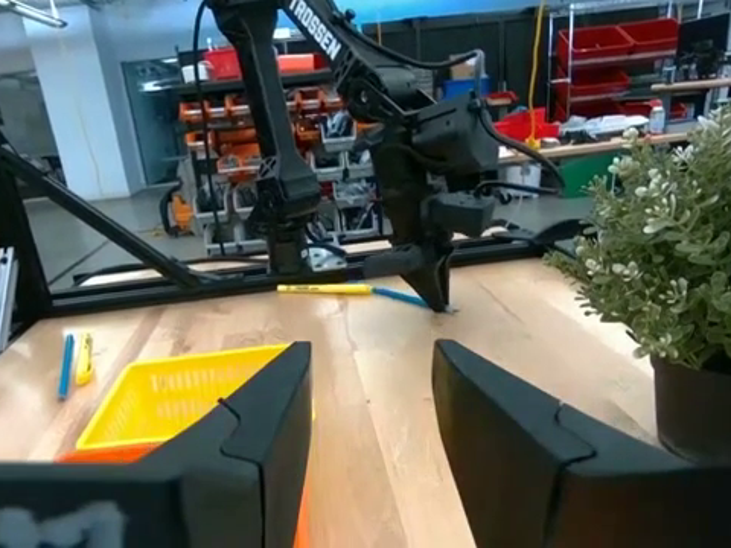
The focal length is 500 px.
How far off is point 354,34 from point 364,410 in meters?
0.392

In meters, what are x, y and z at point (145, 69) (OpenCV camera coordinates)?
(-2.217, -2.064, 4.755)

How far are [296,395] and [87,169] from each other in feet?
18.369

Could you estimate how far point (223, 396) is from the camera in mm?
408

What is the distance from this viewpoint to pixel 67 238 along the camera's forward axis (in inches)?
142.69

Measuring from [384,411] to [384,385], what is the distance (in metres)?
0.039

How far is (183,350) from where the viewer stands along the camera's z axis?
53.1 centimetres

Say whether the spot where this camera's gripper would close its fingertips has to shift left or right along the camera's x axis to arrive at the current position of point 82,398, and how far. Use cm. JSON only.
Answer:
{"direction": "left", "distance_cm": 27.2}

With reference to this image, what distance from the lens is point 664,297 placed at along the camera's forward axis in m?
0.269

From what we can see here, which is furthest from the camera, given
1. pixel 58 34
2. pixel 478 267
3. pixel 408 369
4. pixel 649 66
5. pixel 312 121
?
pixel 58 34

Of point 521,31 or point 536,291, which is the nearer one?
point 536,291

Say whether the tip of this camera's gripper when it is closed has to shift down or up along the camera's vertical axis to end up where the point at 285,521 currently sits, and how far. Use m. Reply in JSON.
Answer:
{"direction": "down", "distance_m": 0.019}

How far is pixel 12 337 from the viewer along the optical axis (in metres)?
0.595

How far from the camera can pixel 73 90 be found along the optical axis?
15.141 ft

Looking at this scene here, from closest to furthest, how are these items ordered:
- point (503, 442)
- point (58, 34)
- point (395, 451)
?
point (503, 442)
point (395, 451)
point (58, 34)

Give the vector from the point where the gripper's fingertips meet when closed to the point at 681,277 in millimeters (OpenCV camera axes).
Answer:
(172, -17, 175)

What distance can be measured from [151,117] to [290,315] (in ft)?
16.516

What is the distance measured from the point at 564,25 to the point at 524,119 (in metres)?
2.592

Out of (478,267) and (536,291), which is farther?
(478,267)

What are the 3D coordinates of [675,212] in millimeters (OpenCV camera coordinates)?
(154, -31, 257)

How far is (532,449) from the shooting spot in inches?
2.56

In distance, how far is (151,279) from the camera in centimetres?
71.6

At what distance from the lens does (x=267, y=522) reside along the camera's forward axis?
6.1cm

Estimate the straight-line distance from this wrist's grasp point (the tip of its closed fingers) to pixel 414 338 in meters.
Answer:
0.421

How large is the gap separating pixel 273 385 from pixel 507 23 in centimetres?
521.4

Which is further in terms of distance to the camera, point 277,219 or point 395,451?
point 277,219

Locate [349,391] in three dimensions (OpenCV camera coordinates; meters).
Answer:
(-0.015, 0.104, 0.435)
